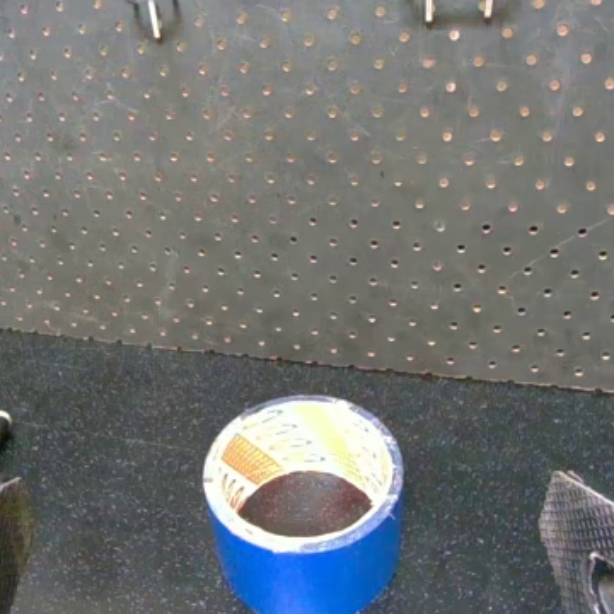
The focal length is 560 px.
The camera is 9 in above the table.
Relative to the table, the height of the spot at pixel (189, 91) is 7 in.
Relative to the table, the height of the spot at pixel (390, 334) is 1 in.
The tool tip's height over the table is 6 in.
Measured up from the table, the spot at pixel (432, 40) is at 8 in.
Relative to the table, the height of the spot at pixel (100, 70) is 8 in.
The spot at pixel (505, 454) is 0 in above the table.
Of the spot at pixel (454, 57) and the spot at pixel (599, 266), the spot at pixel (454, 57) is higher.
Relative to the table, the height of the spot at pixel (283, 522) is 0 in.
